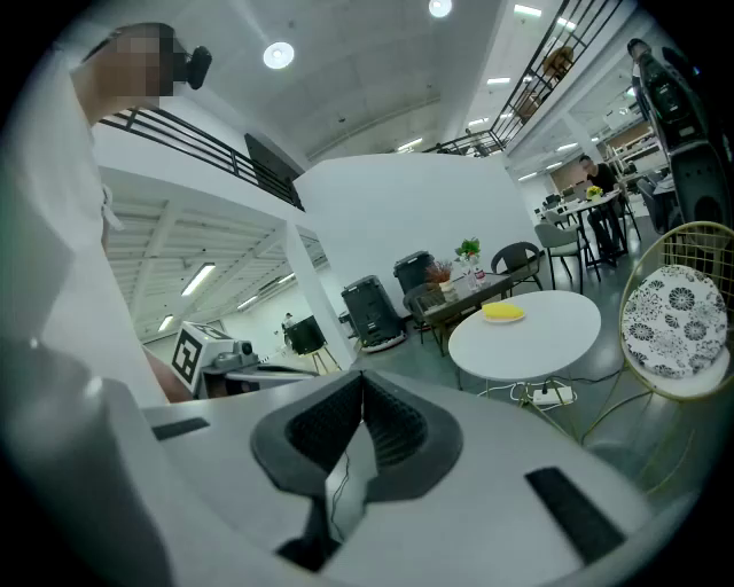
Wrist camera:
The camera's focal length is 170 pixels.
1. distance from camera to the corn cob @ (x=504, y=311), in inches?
20.1 in.
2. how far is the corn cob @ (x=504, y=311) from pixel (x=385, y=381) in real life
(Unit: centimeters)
62.7 cm.
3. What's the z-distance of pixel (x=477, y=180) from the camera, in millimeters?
2491 mm.
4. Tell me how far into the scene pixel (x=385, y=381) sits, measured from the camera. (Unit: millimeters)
93 mm.
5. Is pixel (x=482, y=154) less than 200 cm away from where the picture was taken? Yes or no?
No.
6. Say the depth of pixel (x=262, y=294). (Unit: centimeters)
526.9 cm.
